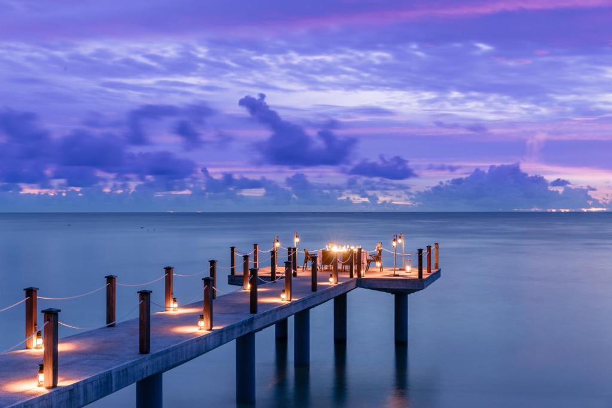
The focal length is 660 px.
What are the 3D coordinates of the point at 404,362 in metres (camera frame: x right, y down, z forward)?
(3.52, 5.64, 23.36)

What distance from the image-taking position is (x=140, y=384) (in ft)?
43.0

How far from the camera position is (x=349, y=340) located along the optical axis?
87.4 feet

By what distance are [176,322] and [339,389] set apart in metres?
7.41

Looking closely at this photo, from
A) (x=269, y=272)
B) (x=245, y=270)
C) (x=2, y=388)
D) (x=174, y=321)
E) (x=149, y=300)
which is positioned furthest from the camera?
(x=269, y=272)

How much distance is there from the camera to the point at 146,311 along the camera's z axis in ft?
38.5

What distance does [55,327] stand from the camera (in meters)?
9.89

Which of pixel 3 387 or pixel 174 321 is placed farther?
pixel 174 321

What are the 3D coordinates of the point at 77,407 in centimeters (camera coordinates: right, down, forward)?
(-336, 301, 967)

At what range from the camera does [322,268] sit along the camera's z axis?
1000 inches

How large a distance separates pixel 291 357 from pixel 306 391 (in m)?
3.90

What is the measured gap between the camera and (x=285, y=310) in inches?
663

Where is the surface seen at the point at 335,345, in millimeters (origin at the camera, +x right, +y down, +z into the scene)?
(1131, 5414, 25062)

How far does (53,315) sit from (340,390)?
11883mm

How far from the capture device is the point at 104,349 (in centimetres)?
1190

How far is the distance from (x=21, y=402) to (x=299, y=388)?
12.0 meters

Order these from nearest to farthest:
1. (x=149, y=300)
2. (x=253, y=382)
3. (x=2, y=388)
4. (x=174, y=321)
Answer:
(x=2, y=388), (x=149, y=300), (x=174, y=321), (x=253, y=382)

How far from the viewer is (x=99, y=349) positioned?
39.0ft

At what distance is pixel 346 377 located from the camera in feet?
69.5

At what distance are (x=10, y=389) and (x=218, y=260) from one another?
50567 mm

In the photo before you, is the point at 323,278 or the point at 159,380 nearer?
the point at 159,380

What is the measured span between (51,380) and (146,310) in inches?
97.4

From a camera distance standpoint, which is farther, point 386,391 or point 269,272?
point 269,272
